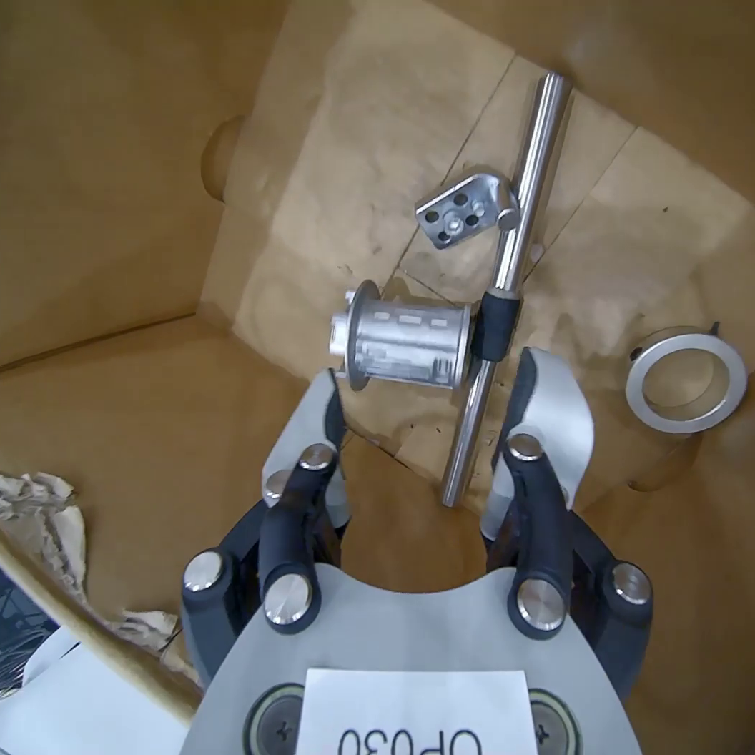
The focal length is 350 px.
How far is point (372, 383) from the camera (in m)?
0.22
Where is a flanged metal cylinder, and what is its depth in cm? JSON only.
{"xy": [420, 344], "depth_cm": 15.8}
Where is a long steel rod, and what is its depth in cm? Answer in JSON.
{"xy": [553, 90], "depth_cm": 13.2}
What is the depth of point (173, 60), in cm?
13.1
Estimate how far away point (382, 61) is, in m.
0.16
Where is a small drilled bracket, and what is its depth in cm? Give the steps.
Pixel: (477, 200)
Edges: (416, 220), (513, 192)
Apparent size = sqrt((513 - 416)^2 + (220 - 192)^2) = 101 px
Actual size ≈ 4.5 cm
Distance = focal length * actual size / apparent size = 350 * 4.5 / 101 = 15.6 cm
